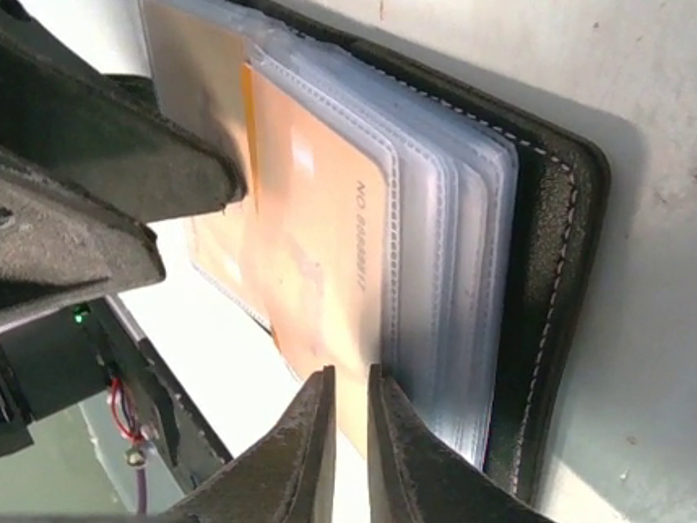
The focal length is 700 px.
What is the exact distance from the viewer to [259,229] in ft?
0.596

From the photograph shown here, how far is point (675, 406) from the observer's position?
102 mm

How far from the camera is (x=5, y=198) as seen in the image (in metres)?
0.155

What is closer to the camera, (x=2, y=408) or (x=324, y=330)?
(x=324, y=330)

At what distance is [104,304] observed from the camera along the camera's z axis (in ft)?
1.494

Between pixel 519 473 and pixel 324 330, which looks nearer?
pixel 519 473

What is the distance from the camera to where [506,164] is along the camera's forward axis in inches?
4.05

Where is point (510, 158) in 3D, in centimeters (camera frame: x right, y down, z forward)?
(2.4, -1.5, 10.3)

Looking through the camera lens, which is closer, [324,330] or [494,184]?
[494,184]

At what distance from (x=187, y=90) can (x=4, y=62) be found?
0.049 metres

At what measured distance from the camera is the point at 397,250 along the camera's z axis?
12.2 cm

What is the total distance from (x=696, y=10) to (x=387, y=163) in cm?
5.0

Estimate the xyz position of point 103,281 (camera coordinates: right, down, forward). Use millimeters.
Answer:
(-56, 5, 161)

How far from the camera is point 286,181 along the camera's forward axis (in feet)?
0.508

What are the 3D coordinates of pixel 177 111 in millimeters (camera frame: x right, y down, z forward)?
(-49, -43, 204)

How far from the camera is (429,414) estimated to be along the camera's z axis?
0.440ft

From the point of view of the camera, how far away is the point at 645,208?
3.72 inches

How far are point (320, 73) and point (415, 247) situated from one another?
0.126ft

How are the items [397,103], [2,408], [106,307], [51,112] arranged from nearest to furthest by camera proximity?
[397,103], [51,112], [2,408], [106,307]

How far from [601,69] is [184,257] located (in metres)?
0.217

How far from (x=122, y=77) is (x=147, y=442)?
11.97 inches

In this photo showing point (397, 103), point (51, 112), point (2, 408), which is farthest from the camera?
point (2, 408)

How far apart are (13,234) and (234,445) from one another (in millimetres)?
202
